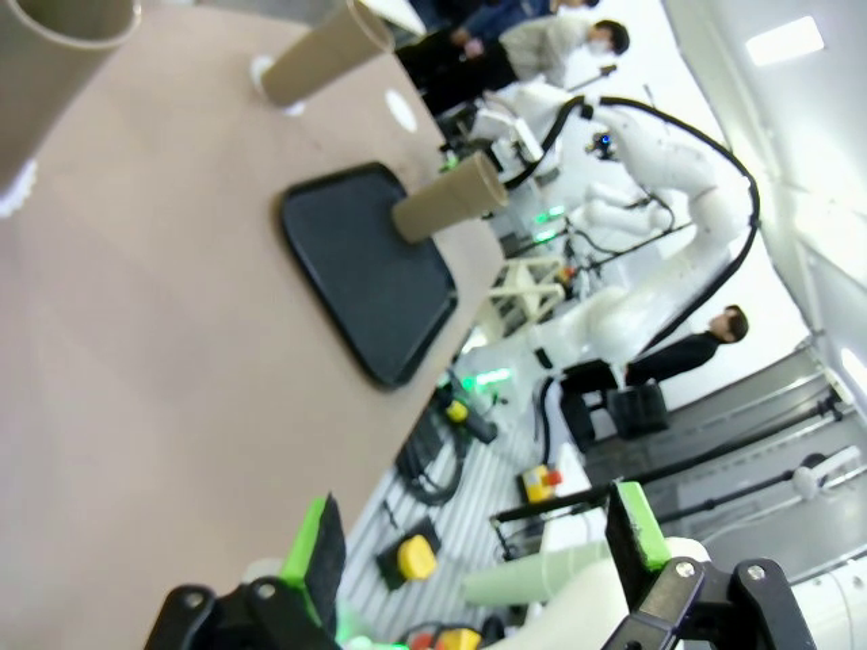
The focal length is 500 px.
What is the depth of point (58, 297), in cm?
26.6
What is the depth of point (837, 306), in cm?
316.9
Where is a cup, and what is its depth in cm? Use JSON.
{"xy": [470, 190], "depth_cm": 67.0}
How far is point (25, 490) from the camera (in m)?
0.20
